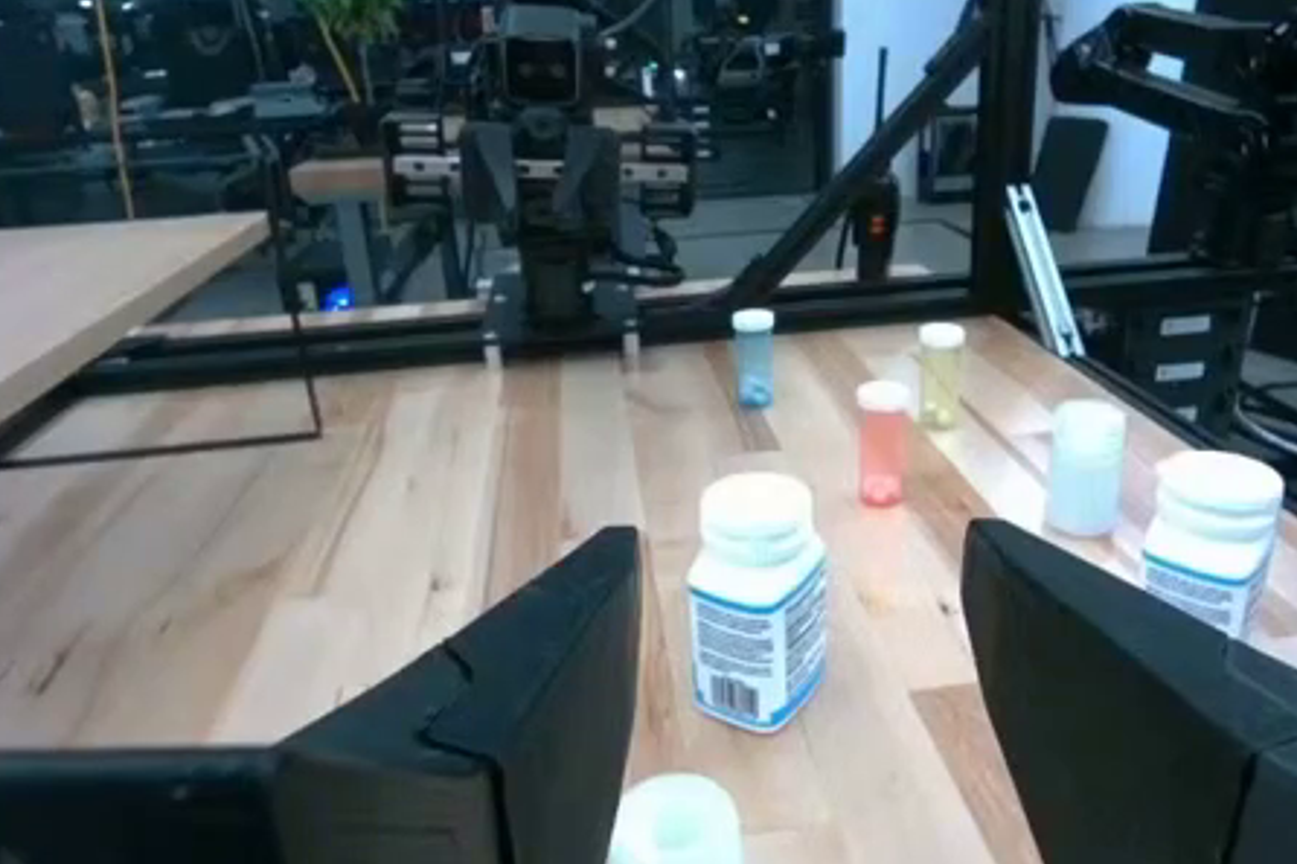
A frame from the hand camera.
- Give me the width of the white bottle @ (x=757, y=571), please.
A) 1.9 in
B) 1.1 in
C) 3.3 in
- A
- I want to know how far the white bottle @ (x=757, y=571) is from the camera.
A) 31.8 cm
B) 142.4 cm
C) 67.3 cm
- A
